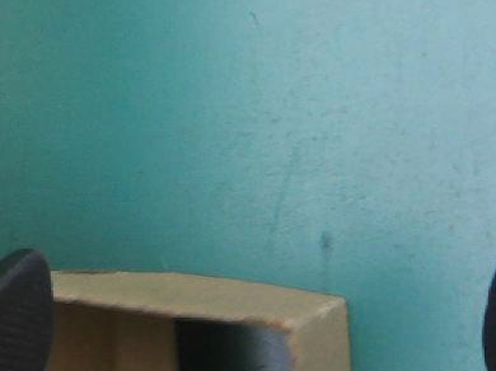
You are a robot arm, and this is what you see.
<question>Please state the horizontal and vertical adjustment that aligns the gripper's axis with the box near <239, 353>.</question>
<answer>1.5 cm left, 16.4 cm down</answer>
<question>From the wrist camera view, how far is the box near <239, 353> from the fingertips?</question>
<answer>~24.3 cm</answer>
